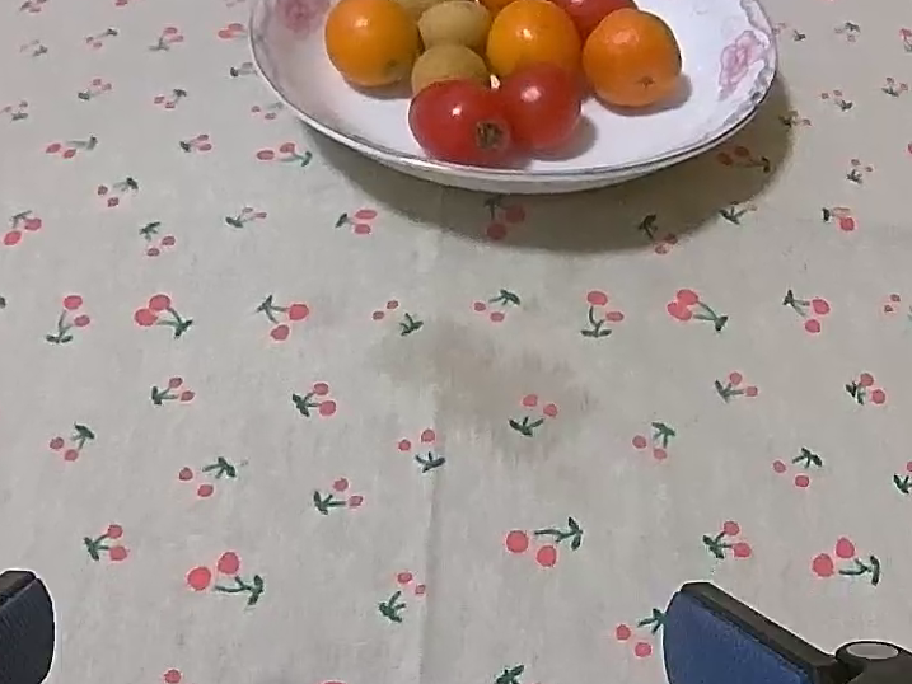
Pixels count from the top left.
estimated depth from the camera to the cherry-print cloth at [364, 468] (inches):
10
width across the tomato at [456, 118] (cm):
3
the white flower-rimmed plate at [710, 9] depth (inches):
13
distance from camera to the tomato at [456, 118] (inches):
11
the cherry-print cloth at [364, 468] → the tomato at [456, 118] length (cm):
11
